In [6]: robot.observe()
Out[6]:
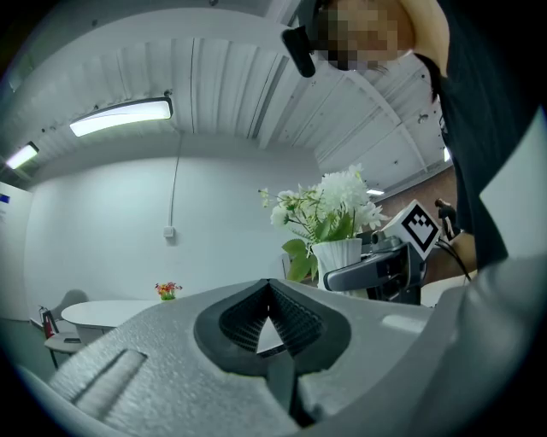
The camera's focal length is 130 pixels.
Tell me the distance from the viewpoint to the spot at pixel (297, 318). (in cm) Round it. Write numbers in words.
Seven centimetres
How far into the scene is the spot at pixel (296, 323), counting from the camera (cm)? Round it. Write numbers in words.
Seven centimetres
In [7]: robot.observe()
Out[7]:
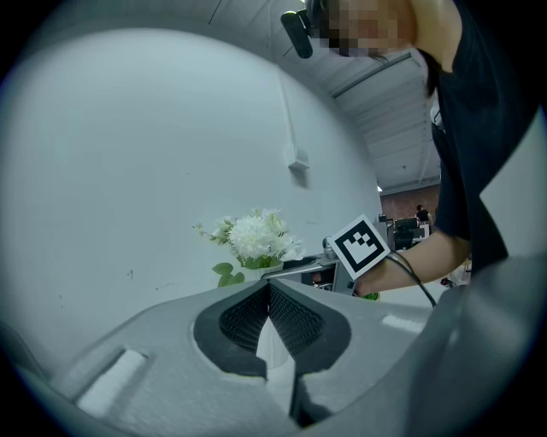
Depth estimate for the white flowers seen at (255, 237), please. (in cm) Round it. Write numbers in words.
Seventeen centimetres
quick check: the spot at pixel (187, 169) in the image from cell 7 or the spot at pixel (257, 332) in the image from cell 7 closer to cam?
The spot at pixel (257, 332) in the image from cell 7
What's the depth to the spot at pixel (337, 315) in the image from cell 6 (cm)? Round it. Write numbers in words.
Six centimetres
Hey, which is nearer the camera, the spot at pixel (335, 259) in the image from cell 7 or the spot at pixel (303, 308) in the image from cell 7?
The spot at pixel (303, 308) in the image from cell 7
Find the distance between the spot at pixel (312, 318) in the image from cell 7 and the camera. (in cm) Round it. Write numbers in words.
Six centimetres
